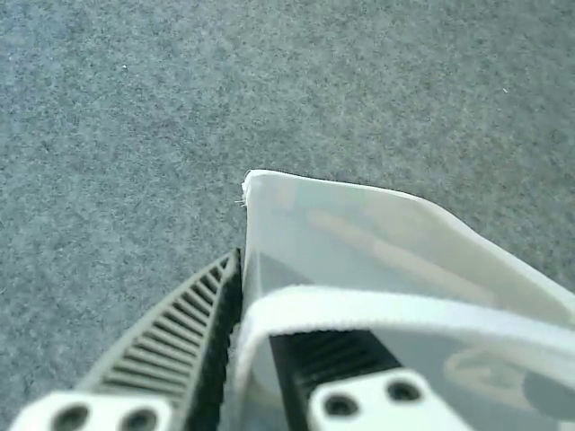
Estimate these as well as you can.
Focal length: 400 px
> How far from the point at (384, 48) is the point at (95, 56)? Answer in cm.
Roughly 21.0 cm
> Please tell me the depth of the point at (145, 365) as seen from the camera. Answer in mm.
Roughly 86 mm
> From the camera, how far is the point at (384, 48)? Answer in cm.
Roughly 30.2 cm
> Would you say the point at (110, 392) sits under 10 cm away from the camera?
Yep
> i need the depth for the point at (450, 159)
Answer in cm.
Roughly 28.4 cm
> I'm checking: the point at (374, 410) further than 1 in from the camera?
Yep
